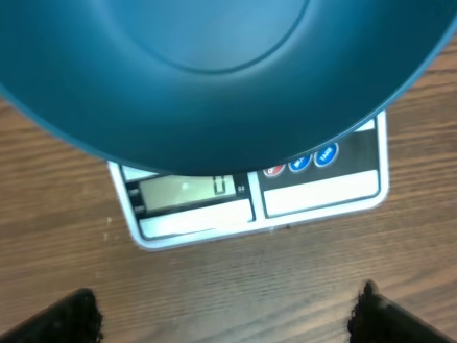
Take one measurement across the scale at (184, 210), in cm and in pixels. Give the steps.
Real span: about 15.2 cm
Opposite edges: (122, 208), (387, 160)
Span in the image = sqrt((387 - 122)^2 + (208 - 160)^2) = 269 px
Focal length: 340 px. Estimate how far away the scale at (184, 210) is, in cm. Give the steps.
Depth = focal length * real span / span in the image = 340 * 15.2 / 269 = 19.2 cm
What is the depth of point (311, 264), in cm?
22.1
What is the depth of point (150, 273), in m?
0.222
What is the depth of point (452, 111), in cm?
20.1
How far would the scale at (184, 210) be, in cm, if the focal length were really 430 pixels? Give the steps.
Depth = focal length * real span / span in the image = 430 * 15.2 / 269 = 24.3 cm
